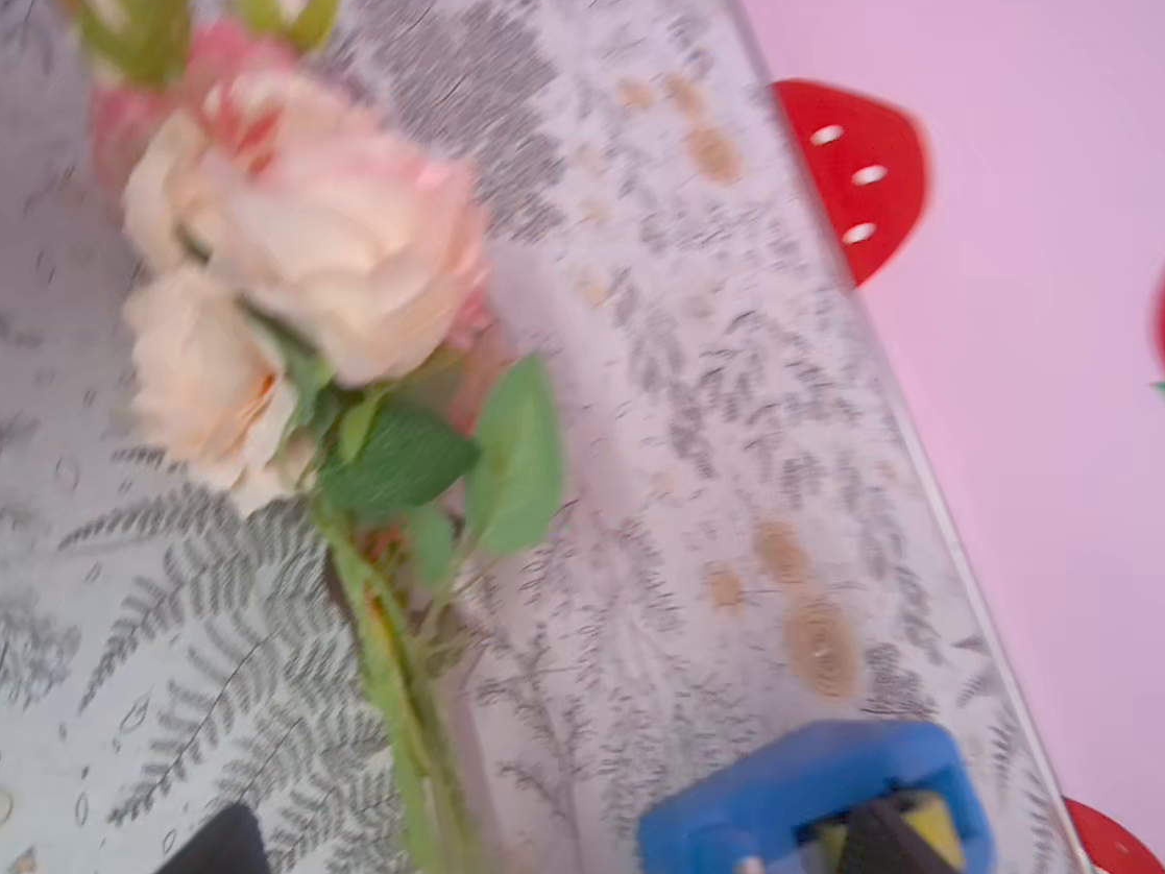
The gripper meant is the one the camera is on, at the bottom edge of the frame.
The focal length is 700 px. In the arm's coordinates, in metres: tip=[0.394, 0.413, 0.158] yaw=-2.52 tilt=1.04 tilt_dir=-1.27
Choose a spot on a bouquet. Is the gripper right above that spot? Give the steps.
Bouquet: at (311, 307)
Spot straight below the gripper: (335, 857)
Gap right in the image ≈ -0.042 m
Gap up in the image ≈ 0.105 m
Image right, in the arm's axes = (cos(yaw), sin(yaw)) = (cos(-2.52), sin(-2.52)) = (-0.813, -0.582)
Image up, in the arm's axes = (-sin(yaw), cos(yaw)) = (0.582, -0.813)
Move = gap right × image right + gap up × image up = -0.042 × (-0.813, -0.582) + 0.105 × (0.582, -0.813) = (0.095, -0.061) m
Target = tip + move = (0.394, 0.413) + (0.095, -0.061) = (0.489, 0.352) m
Distance to move = √(0.095² + (-0.061)²) = 0.113 m
Lined up (within 0.02 m)? 0.113 ≥ 0.02, so no
